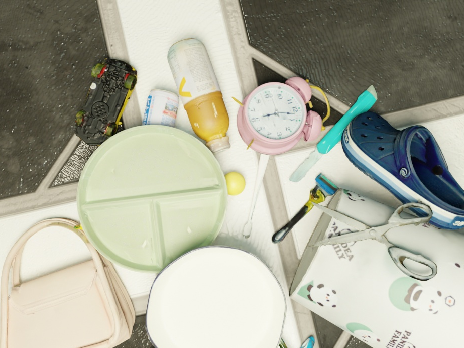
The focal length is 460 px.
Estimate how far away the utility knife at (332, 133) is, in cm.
79.1
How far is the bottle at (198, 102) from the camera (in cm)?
76.3
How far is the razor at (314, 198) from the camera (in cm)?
77.7
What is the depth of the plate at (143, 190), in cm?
71.7
